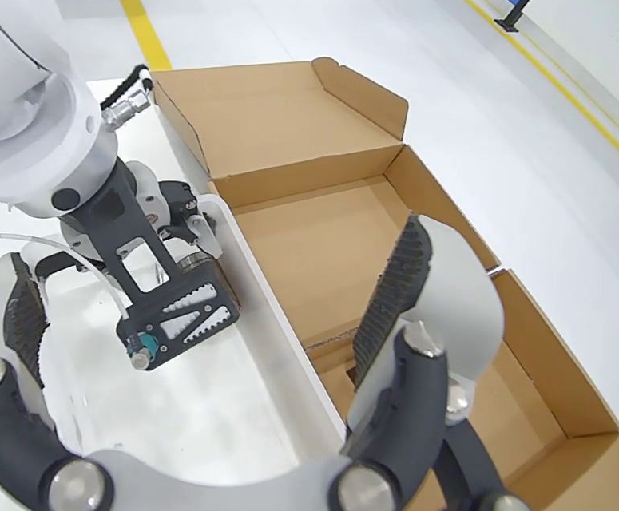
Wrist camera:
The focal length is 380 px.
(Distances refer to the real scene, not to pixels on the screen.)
> How far from point (482, 85) is point (246, 265)? Roughly is fine. Say it as you would aloud.
two hundred thirty-three centimetres
> How far from point (569, 38) is point (618, 116)? Roughly is fine. Say it as you would aloud.
fifty-nine centimetres
> How far from point (90, 145) is point (161, 464)? Roughly is fine. Say it as you would aloud.
thirty centimetres
